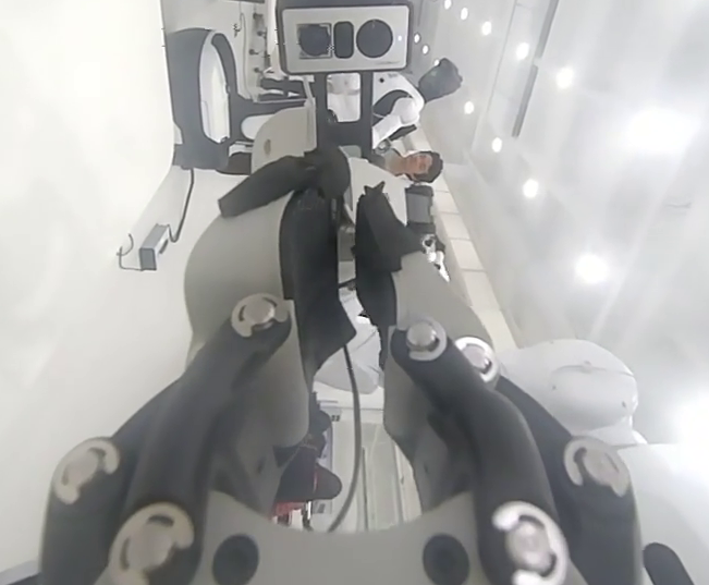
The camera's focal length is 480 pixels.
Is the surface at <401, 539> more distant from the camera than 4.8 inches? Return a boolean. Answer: false
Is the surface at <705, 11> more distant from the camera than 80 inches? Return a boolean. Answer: true
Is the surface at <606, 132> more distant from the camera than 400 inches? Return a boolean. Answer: false
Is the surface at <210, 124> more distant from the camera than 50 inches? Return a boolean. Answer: true
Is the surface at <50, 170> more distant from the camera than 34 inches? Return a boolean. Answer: false
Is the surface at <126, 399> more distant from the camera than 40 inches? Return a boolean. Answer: true
